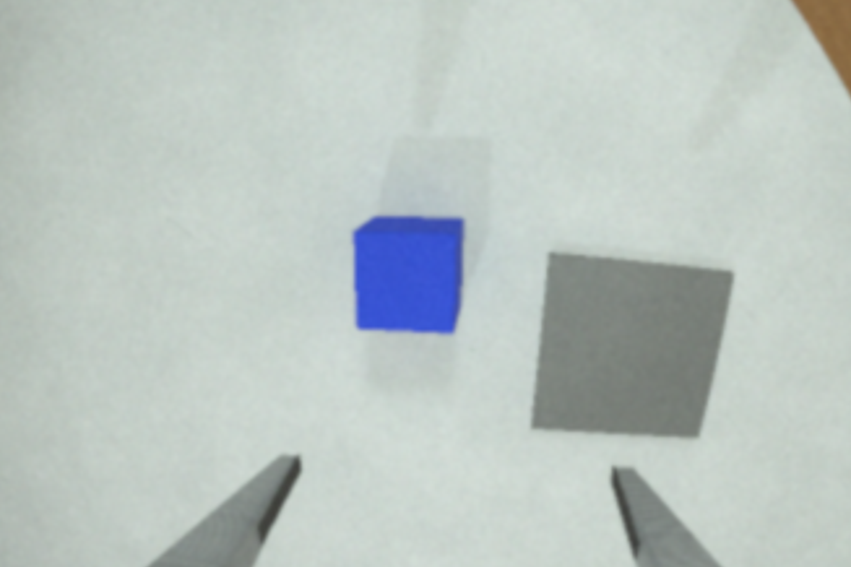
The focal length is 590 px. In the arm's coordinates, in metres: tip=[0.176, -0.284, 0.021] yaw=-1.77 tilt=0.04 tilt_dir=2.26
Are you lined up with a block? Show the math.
Block: pixel (409, 274)
Going straight down, the gripper lands at: (475, 343)
Offset right in the picture ≈ -0.024 m
Offset up in the picture ≈ 0.043 m
Picture right, in the arm's axes = (cos(yaw), sin(yaw)) = (cos(-1.77), sin(-1.77)) = (-0.198, -0.980)
Picture up, in the arm's axes = (-sin(yaw), cos(yaw)) = (0.980, -0.198)
Move = offset right × picture right + offset up × picture up = -0.024 × (-0.198, -0.980) + 0.043 × (0.980, -0.198) = (0.047, 0.015) m
Goal = tip + move = (0.176, -0.284) + (0.047, 0.015) = (0.223, -0.269) m
Length of the move = √(0.047² + 0.015²) = 0.049 m
Lined up (within 0.02 m)? 0.049 ≥ 0.02, so no
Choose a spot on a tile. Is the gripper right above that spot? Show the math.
Tile: pixel (628, 347)
Going straight down, the gripper lands at: (475, 343)
Offset right in the picture ≈ 0.072 m
Offset up in the picture ≈ 0.003 m
Picture right, in the arm's axes = (cos(yaw), sin(yaw)) = (cos(-1.77), sin(-1.77)) = (-0.198, -0.980)
Picture up, in the arm's axes = (-sin(yaw), cos(yaw)) = (0.980, -0.198)
Move = offset right × picture right + offset up × picture up = 0.072 × (-0.198, -0.980) + 0.003 × (0.980, -0.198) = (-0.011, -0.071) m
Goal = tip + move = (0.176, -0.284) + (-0.011, -0.071) = (0.165, -0.355) m
Length of the move = √((-0.011)² + (-0.071)²) = 0.072 m
Lined up (within 0.02 m)? 0.072 ≥ 0.02, so no
